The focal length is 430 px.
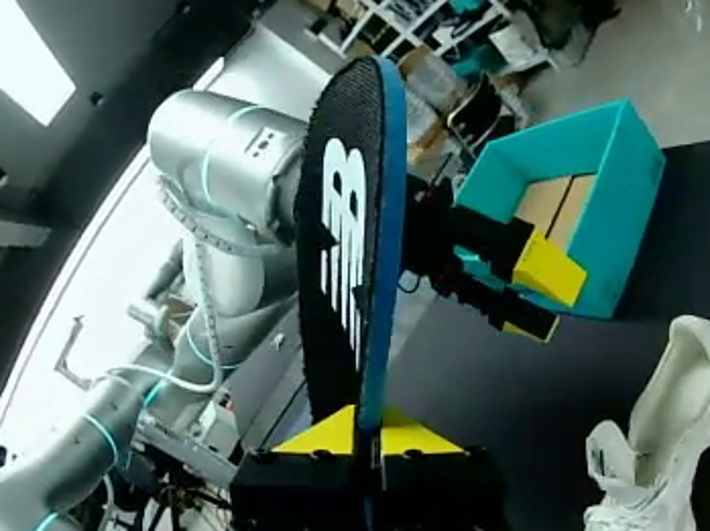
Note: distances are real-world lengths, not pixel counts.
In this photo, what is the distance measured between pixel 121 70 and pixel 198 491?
430.7 cm

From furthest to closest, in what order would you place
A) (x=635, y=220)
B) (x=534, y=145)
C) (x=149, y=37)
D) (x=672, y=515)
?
(x=149, y=37) → (x=534, y=145) → (x=635, y=220) → (x=672, y=515)

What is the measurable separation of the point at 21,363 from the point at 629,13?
6983 mm

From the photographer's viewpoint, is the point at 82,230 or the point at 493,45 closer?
the point at 493,45

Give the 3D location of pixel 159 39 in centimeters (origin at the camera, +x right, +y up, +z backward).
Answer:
(-236.1, 266.3, -420.9)

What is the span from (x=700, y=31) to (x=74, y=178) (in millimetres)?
5792

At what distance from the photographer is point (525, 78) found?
3.35m

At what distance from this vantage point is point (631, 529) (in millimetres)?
254

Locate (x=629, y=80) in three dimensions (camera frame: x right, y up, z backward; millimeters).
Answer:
(1658, 1113, -2023)

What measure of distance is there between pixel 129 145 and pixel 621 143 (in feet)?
16.13

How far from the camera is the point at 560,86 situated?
2746 mm

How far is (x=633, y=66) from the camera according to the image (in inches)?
80.25

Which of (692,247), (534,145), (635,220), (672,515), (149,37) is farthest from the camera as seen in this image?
(149,37)

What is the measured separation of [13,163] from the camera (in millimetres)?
3063

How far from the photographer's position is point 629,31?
225.9cm

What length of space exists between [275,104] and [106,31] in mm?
2177

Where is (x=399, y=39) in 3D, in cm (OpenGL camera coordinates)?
(45.3, 235.0, -400.1)

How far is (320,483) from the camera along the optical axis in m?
0.08

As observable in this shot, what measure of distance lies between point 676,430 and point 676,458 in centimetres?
9.6

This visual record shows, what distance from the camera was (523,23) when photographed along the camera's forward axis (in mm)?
2723

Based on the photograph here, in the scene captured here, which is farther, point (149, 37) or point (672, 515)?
point (149, 37)

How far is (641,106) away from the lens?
5.956 ft
